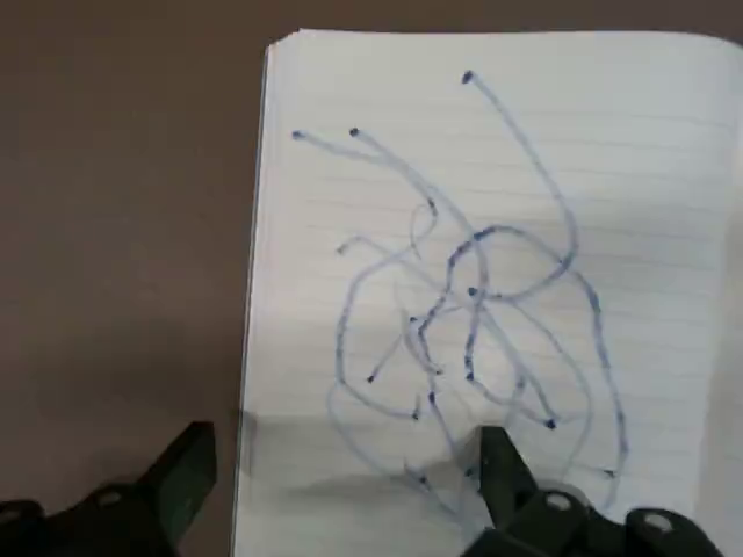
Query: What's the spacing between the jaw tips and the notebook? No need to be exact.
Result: Estimated at 8 centimeters.
